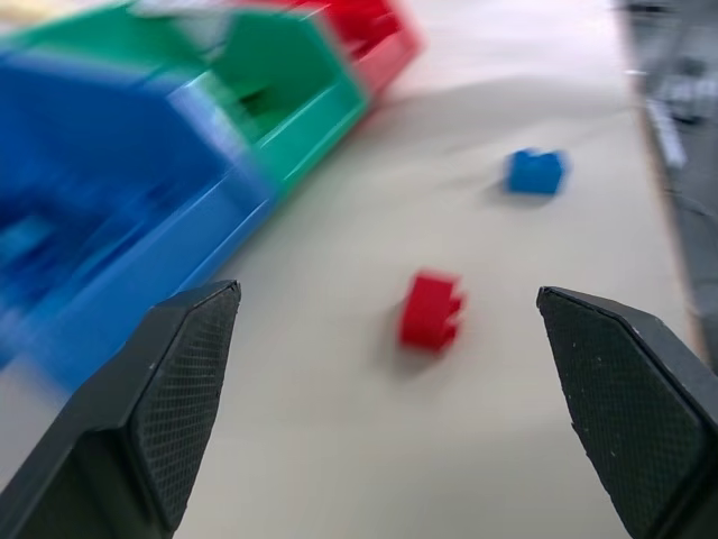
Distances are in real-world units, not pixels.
* **dist pixel [570, 321] to pixel [160, 202]:** 21cm
* **pixel [230, 21] camera distance:** 30cm
* **extra depth of pixel [160, 202] over pixel [662, 448]:** 17cm
* **pixel [420, 318] compared to pixel [198, 370], nearer:** pixel [198, 370]
* **pixel [349, 103] / pixel [420, 318] distance:** 17cm
* **pixel [570, 321] distance to camera:** 9cm
